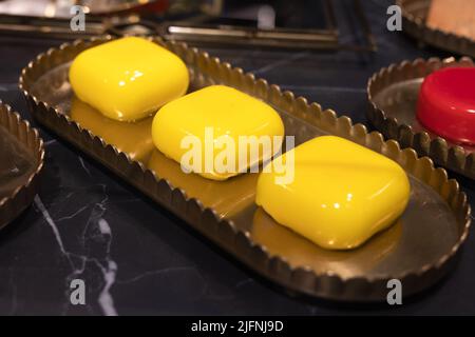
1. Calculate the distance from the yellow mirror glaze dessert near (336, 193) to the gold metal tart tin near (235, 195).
Roughly 6.7 centimetres in a straight line.
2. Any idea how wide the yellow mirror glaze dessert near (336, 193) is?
Close to 7.9 centimetres.
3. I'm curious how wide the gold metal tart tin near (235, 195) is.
My estimate is 9.2 centimetres.
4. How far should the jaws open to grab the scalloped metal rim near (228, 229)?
It's about 9.2 centimetres across.
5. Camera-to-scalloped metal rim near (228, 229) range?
Maybe 53.8 centimetres.
